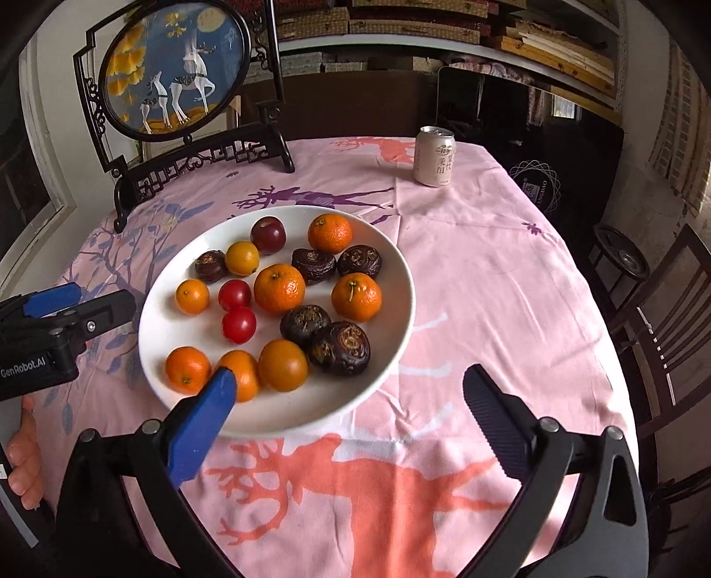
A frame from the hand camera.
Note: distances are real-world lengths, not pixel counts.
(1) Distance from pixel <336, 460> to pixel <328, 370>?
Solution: 6.6 centimeters
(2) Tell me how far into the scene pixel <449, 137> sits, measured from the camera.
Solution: 34.6 centimeters
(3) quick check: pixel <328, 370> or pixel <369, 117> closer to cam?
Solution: Pixel <328, 370>
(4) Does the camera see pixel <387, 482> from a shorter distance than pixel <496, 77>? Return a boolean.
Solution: True
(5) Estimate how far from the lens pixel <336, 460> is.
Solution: 16.3 centimeters
